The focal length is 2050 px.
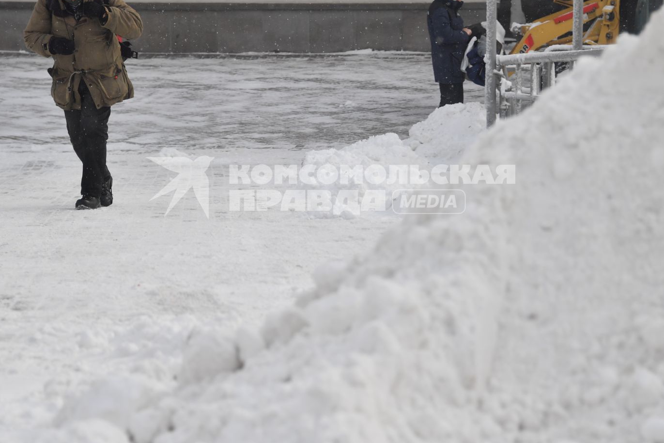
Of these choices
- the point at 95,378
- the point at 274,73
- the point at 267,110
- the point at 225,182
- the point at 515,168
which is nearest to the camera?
the point at 515,168

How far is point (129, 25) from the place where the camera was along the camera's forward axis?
1245 cm

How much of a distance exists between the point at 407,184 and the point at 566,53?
1.81 meters

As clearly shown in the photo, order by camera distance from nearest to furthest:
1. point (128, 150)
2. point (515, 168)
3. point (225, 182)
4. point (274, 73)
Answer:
point (515, 168) < point (225, 182) < point (128, 150) < point (274, 73)

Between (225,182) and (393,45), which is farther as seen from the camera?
(393,45)

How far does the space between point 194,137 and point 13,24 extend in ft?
56.4

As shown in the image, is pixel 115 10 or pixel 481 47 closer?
pixel 115 10

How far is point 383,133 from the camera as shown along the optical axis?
1944 cm

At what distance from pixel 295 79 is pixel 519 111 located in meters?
14.1

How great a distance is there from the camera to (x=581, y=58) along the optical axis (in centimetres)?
671

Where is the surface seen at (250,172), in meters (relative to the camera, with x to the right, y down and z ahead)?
(-0.62, -0.37, 15.61)

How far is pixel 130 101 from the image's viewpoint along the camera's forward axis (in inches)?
958

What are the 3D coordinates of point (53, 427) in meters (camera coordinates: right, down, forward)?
(-0.80, 0.59, 5.94)

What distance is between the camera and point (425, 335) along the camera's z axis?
5134 millimetres

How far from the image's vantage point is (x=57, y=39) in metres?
12.4

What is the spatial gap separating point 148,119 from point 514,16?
8805mm

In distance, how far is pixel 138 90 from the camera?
86.3 feet

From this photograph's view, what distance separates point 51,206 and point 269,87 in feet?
45.5

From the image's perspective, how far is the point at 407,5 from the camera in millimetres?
34947

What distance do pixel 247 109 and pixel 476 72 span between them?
3.86 m

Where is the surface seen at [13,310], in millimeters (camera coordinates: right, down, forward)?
(-1391, 390, 8982)

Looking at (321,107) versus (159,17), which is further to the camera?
(159,17)

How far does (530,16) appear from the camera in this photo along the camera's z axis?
32.1 meters
